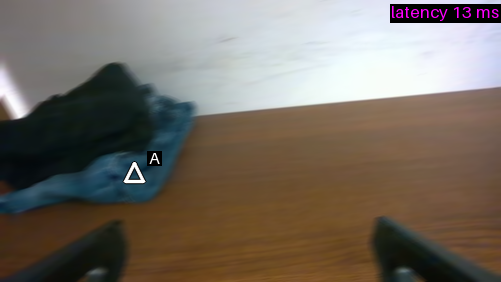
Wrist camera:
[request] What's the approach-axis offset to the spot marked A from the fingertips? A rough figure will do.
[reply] Approx. 225 mm.
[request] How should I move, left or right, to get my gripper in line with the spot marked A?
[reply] Easy: left.
